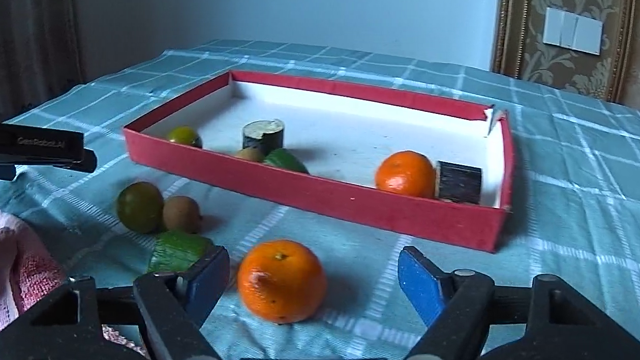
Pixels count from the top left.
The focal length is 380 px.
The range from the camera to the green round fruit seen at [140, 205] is 23 cm.
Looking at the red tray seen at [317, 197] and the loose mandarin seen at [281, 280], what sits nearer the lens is the loose mandarin.
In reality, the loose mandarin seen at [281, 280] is 4 cm wide.
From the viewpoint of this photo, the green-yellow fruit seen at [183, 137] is 30 cm away.
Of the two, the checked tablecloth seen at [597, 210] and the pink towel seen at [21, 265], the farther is the checked tablecloth.
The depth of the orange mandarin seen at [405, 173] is 25 cm.
